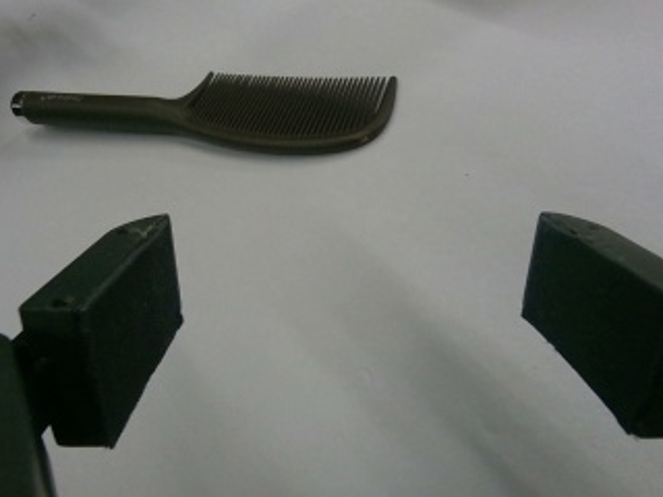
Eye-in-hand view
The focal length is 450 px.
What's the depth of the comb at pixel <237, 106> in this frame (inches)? 8.8
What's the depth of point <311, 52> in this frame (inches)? 9.6
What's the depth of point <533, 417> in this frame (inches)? 4.9
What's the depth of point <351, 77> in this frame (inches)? 8.9
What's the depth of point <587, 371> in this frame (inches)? 3.5
